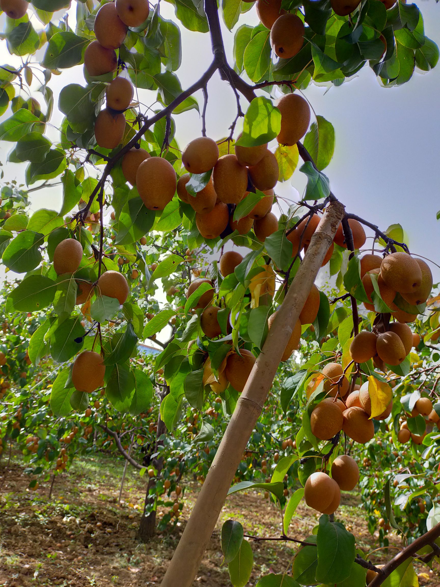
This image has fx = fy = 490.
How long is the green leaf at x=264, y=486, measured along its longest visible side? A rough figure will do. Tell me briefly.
83mm, roughly.
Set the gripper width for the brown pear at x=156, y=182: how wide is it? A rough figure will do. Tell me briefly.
69mm, roughly.
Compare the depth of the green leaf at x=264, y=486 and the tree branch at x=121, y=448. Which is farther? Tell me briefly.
The farther one is the tree branch.
